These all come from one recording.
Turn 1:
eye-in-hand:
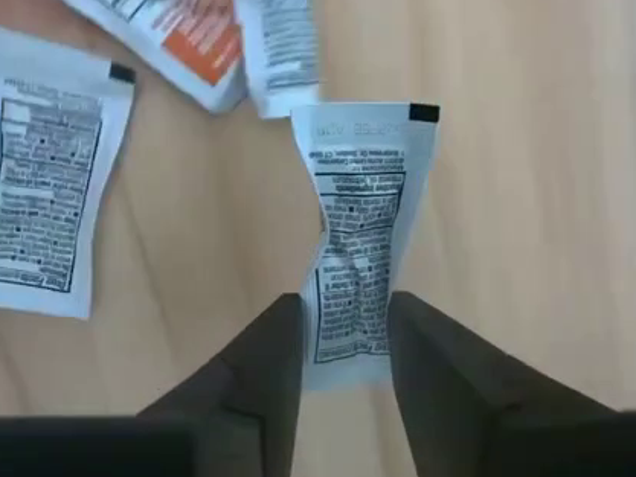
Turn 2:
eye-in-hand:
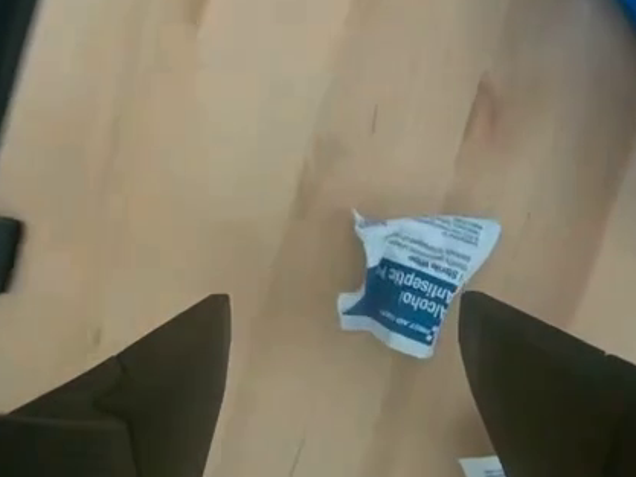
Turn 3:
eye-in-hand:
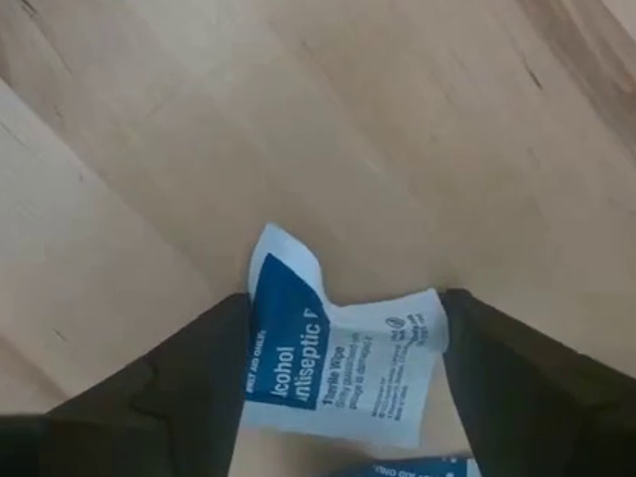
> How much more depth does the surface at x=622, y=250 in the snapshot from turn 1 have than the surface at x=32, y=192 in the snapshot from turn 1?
42 mm
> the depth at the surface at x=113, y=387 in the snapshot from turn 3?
63 mm
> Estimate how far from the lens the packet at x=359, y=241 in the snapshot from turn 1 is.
99 mm
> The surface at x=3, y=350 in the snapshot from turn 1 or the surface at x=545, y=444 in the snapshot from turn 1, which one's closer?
the surface at x=545, y=444 in the snapshot from turn 1
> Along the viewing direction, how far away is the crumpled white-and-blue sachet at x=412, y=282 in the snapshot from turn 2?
152 mm
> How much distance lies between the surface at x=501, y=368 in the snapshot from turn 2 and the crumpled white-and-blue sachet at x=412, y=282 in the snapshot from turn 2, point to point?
63 mm
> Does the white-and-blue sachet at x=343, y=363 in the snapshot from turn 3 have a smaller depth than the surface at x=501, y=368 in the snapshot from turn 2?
no
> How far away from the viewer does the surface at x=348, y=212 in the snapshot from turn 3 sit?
105 mm
